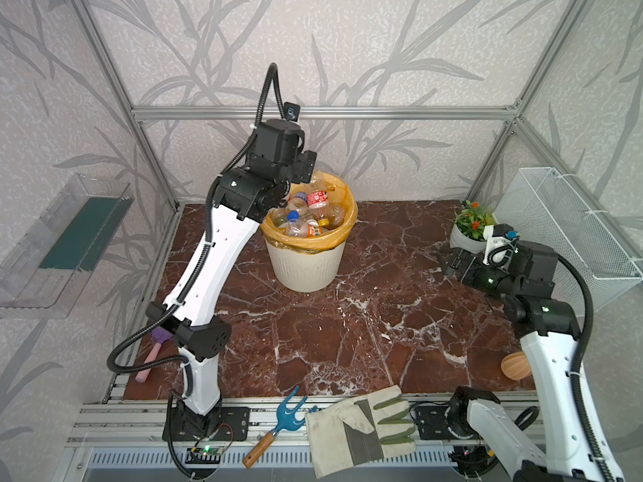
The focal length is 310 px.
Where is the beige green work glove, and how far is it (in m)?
(378, 424), 0.740 m
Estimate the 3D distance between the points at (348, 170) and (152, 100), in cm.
68.6
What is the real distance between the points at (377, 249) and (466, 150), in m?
0.47
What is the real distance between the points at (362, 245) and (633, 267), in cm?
66.7
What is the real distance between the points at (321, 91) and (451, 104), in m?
0.41
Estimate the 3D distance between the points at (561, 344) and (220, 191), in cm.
55.7
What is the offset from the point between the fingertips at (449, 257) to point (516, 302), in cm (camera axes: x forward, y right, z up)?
-22.6, 0.8, -5.6
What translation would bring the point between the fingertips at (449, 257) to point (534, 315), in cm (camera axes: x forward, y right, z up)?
-25.9, 1.4, -6.8
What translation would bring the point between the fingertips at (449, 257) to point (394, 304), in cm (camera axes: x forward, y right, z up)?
21.8, -7.2, -16.5
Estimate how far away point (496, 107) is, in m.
0.96
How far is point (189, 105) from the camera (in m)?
0.96
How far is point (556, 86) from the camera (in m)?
0.84
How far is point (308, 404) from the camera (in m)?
0.79
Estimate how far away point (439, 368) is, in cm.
84.1
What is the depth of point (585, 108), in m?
0.76
